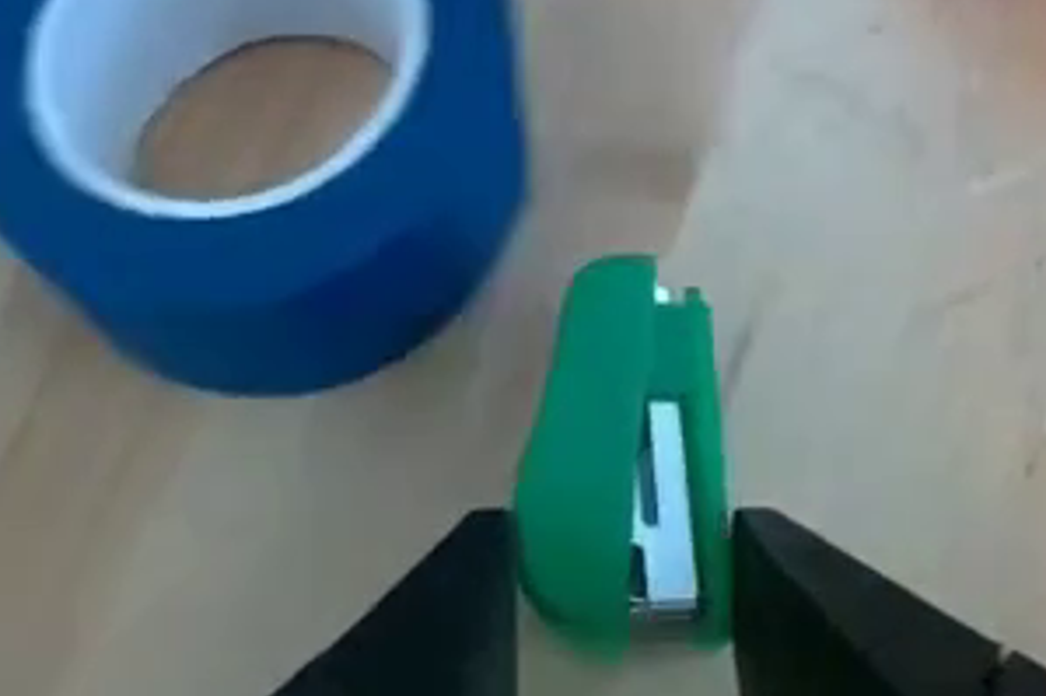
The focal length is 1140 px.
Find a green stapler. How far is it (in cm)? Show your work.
Location: (620, 449)
Endpoints: (599, 260), (632, 644)
Size in the image = √((632 − 599)² + (644 − 260)²) = 385 px
True size ≈ 3.9 cm
Distance = focal length × true size ÷ size in the image = 1140 × 3.9 ÷ 385 = 11.5 cm
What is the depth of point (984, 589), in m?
0.117
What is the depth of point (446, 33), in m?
0.116
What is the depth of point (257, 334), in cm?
11.3
